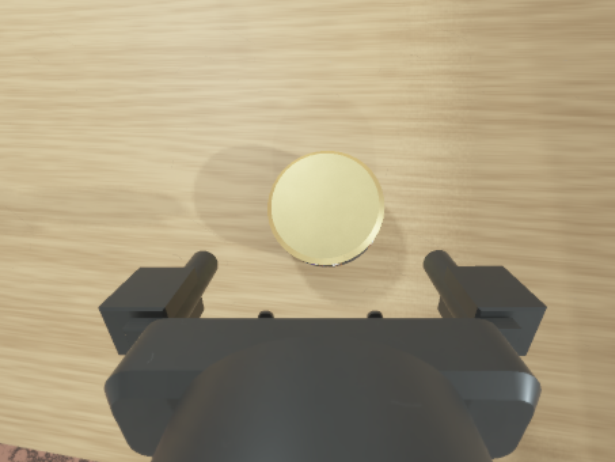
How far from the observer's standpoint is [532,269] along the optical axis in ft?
0.685

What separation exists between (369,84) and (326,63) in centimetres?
4.5

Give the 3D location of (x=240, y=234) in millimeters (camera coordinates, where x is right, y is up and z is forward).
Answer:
(-56, -3, 247)

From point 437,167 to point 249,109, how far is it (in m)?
0.173

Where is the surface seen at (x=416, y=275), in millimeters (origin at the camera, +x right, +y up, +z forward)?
(84, -35, 220)

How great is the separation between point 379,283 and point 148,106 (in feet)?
0.883

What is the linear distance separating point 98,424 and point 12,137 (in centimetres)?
28.7

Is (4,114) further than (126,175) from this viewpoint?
Yes

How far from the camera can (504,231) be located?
21.7 cm

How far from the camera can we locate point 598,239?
0.206 m

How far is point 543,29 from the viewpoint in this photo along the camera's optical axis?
0.794ft

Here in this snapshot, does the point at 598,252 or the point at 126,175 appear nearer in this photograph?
the point at 598,252

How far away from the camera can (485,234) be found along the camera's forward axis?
21.8cm

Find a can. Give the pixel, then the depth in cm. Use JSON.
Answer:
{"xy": [326, 208], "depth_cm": 20.4}

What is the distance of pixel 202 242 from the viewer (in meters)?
0.251

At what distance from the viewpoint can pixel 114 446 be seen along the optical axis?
0.230m

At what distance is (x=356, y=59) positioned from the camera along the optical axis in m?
0.262
